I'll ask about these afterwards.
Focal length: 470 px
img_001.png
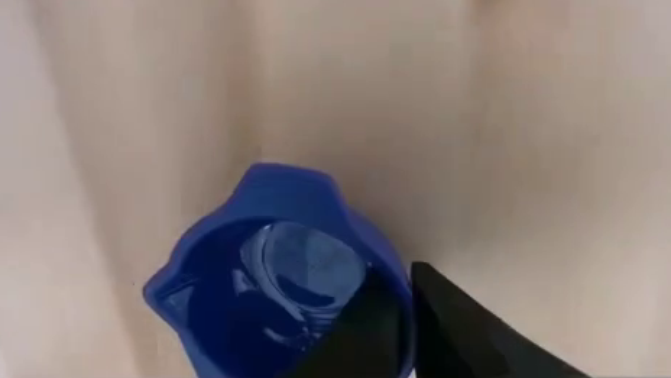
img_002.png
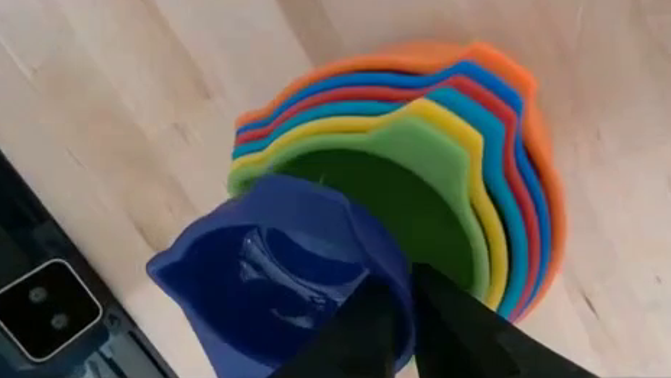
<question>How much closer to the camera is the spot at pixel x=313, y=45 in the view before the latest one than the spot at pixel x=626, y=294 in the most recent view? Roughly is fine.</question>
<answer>6 cm</answer>
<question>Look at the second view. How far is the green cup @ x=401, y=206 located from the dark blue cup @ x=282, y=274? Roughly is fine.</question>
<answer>~3 cm</answer>
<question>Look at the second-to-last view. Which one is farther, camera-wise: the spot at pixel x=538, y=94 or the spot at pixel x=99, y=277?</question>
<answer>The spot at pixel x=99, y=277</answer>
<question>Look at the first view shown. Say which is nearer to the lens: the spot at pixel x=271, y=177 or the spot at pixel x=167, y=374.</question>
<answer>The spot at pixel x=271, y=177</answer>
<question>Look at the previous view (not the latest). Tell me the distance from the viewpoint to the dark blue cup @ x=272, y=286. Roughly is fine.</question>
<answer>~11 cm</answer>
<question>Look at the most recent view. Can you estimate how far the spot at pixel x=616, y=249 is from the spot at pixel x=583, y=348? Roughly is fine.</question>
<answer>~5 cm</answer>
